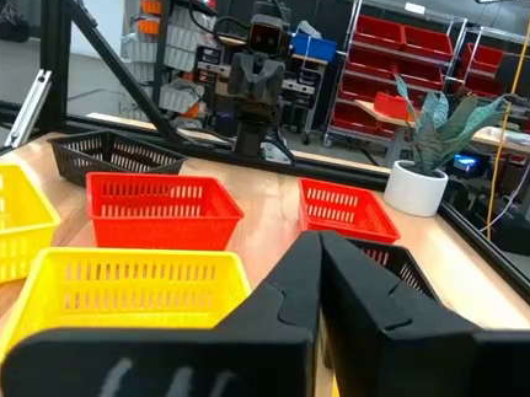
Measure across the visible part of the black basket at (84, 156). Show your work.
Real size ≈ 14.0 cm
Edge pixels: (56, 163), (163, 149)
Size in pixels = √((163 − 56)² + (163 − 149)²) = 108 px
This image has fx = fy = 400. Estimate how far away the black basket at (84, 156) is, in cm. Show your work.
Depth = focal length × real size / size in pixels = 400 × 14.0 / 108 = 51.9 cm
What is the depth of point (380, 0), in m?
4.366
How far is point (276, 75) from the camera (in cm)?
55.4
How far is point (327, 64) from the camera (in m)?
4.348
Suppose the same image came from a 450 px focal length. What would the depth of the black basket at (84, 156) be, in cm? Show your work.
Depth = focal length × real size / size in pixels = 450 × 14.0 / 108 = 58.3 cm
